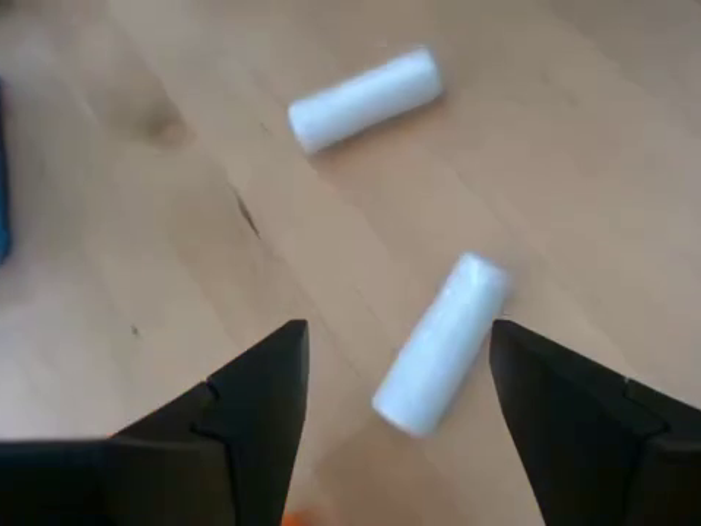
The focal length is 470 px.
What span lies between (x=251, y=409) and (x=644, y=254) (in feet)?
0.64

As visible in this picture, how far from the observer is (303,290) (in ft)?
0.78

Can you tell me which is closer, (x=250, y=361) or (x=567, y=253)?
(x=250, y=361)

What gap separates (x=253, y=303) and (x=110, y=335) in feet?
0.28

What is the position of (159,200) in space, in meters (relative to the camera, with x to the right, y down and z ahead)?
(-0.109, -0.036, 0.274)

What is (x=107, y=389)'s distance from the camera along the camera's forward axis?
0.25 m

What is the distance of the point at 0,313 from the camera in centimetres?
28.6

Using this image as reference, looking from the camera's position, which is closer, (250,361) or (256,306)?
(250,361)

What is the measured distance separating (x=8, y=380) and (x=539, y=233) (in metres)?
0.30

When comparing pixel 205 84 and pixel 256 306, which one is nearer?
pixel 256 306

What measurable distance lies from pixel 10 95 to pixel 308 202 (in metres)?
0.24

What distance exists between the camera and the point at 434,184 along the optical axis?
0.763 feet

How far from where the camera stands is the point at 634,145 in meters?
0.21

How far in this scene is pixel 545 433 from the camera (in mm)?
81

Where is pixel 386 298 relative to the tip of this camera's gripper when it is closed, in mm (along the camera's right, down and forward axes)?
(4, -1, 117)

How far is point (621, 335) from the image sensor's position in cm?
19.6

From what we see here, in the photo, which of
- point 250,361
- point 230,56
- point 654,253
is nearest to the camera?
point 250,361

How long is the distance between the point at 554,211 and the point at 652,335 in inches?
2.61

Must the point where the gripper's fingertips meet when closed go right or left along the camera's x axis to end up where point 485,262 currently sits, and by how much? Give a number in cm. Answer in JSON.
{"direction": "right", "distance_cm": 4.4}

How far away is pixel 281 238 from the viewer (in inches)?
9.75

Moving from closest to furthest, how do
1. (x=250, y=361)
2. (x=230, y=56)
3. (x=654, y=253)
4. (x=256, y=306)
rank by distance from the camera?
1. (x=250, y=361)
2. (x=654, y=253)
3. (x=256, y=306)
4. (x=230, y=56)

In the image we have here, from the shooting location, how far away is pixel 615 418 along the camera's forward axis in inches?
2.48

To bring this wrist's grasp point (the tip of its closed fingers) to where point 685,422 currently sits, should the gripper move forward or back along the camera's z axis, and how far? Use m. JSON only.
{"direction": "back", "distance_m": 0.049}

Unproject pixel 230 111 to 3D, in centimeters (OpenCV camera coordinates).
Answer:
(-7.0, -8.7, 27.5)

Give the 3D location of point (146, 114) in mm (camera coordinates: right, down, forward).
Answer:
(-124, -91, 290)

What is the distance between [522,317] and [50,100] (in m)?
0.32

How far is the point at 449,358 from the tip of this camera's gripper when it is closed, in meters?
0.09
